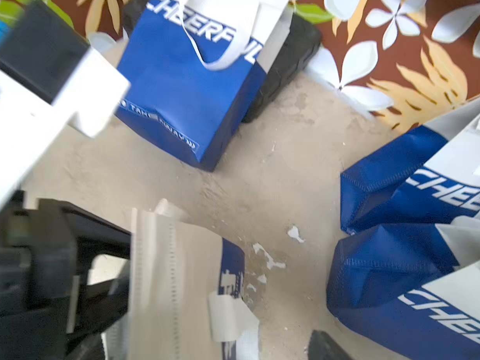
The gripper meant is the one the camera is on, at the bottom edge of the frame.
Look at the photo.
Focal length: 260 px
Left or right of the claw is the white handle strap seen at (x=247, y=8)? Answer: Right
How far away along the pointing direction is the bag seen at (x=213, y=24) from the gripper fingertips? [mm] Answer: 397 mm
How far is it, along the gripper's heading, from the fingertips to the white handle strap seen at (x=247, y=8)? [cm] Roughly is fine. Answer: 39 cm
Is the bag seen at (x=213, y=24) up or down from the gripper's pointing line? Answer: Up
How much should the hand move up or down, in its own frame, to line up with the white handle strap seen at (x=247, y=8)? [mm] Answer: 150 mm up
